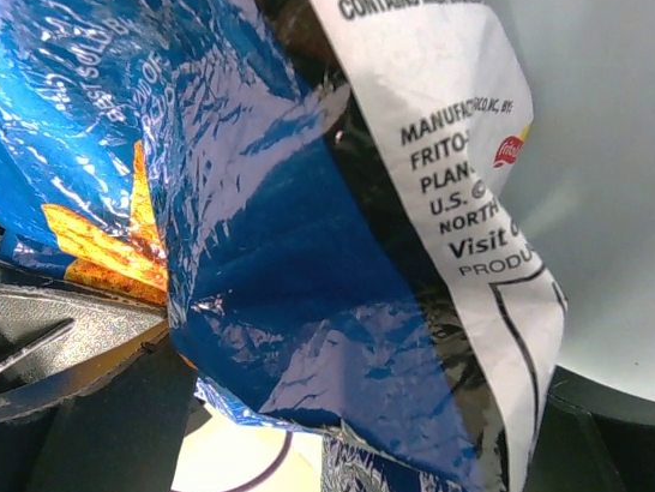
* **distance from camera to point (137, 285):** 15 centimetres
* **point (605, 249) depth from viewpoint:** 10 centimetres
* **point (76, 353) observed depth:** 16 centimetres
